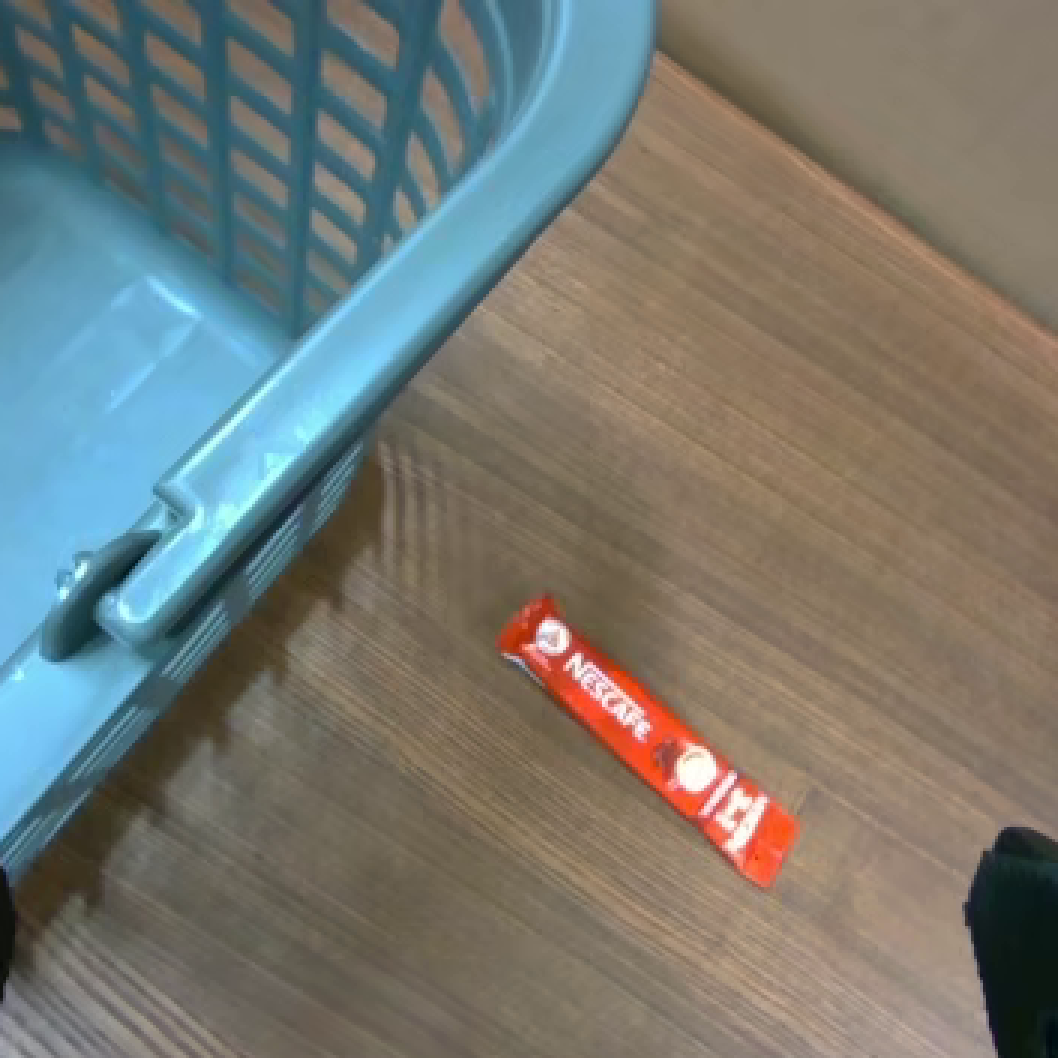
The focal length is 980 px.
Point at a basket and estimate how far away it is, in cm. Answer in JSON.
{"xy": [10, 268], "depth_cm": 40.4}
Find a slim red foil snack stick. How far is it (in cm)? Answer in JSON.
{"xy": [744, 822], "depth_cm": 41.7}
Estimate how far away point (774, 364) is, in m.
0.486
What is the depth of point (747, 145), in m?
0.517
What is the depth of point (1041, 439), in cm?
49.9
